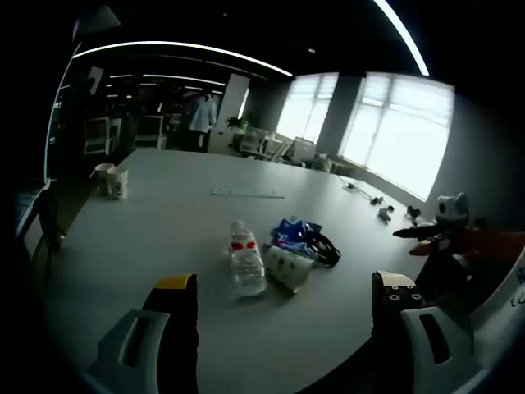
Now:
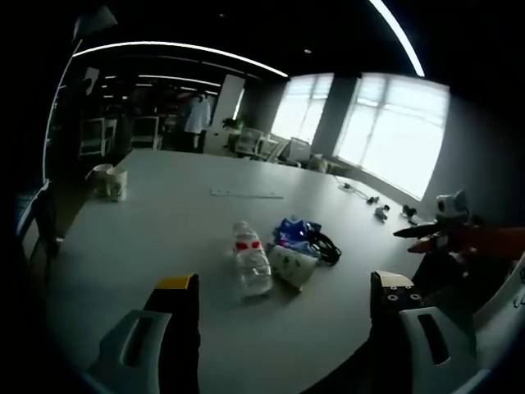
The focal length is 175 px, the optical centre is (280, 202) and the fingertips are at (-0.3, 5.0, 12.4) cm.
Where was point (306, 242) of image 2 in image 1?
[303, 243]
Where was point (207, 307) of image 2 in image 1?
[205, 307]
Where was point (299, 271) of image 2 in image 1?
[294, 273]
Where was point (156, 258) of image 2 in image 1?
[153, 257]
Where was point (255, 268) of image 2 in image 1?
[249, 268]
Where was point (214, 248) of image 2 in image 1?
[213, 247]
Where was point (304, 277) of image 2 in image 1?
[299, 279]
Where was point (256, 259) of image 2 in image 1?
[251, 260]
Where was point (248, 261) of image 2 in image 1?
[242, 261]
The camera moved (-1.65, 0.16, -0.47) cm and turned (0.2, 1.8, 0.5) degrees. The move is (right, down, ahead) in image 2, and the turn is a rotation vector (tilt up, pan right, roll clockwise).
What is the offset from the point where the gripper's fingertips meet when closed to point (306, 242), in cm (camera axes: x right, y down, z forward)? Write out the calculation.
Same point in image 1: (303, 243)
Lens distortion: small
Without the rotation = (303, 243) rotated by (-0.2, -1.8, -0.5) degrees = (298, 243)
Shift in x = 298 - 306 = -8 px, too small to triangulate
Depth ~ 37.4 cm
Right of the camera ~ 5.7 cm
Down from the camera ~ 8.8 cm
From the fingertips = (right, down, depth) - fingertips = (5.7, 8.8, 37.4) - (-0.3, 5.0, 12.4) = (6.0, 3.8, 25.0) cm
Is that point where the fingertips would close? no
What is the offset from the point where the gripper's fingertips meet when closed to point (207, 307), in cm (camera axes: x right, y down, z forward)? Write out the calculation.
Same point in image 1: (205, 307)
Lens distortion: too large to triangulate
Depth ~ 21.5 cm
Right of the camera ~ -11.2 cm
Down from the camera ~ 16.1 cm
From the fingertips = (right, down, depth) - fingertips = (-11.2, 16.1, 21.5) - (-0.3, 5.0, 12.4) = (-10.9, 11.1, 9.1) cm
Is that point where the fingertips would close? no
